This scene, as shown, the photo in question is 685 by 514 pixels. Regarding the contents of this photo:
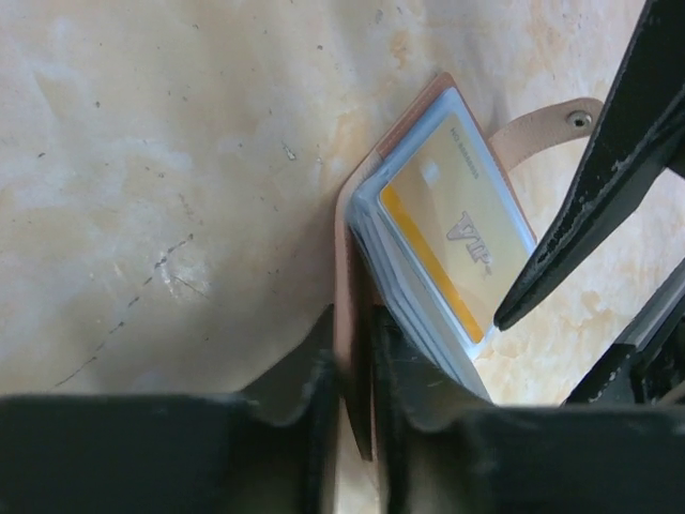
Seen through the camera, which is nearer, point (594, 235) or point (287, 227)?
point (594, 235)

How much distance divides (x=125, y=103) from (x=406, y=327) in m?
0.11

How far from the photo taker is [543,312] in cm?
25.8

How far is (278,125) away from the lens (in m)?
0.15

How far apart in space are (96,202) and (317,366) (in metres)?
0.07

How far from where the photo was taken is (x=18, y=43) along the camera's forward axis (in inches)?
4.16

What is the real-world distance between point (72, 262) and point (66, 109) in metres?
0.04

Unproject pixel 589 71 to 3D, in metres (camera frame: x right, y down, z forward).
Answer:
(0.164, -0.123, 0.300)

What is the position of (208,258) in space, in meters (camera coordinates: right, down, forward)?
(-0.038, 0.000, 0.134)

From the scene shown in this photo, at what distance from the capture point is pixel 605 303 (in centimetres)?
31.4

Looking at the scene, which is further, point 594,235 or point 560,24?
point 560,24

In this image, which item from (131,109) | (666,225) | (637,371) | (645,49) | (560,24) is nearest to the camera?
(645,49)

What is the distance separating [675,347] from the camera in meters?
0.38

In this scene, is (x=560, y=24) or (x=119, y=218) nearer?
(x=119, y=218)

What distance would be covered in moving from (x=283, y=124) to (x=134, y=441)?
130mm

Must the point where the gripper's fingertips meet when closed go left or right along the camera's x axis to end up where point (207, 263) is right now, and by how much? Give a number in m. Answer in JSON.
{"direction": "left", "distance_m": 0.043}

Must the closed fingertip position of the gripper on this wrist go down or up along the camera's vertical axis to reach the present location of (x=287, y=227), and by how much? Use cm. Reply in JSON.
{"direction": "up", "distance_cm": 2.9}

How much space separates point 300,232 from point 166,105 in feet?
0.18

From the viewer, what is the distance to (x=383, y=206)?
0.549 ft

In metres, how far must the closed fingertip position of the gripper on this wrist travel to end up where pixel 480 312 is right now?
0.08

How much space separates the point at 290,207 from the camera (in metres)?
0.15

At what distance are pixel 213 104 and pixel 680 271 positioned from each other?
1.583 ft

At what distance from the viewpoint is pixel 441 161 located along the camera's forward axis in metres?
0.19

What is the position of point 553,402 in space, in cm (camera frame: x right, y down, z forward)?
(12.4, 8.5, 26.6)

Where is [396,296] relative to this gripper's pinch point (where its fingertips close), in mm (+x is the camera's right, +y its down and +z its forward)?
(15, -5, 18)

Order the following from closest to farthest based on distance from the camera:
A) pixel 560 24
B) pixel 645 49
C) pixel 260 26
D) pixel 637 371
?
1. pixel 645 49
2. pixel 260 26
3. pixel 560 24
4. pixel 637 371

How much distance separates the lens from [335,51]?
0.537 ft
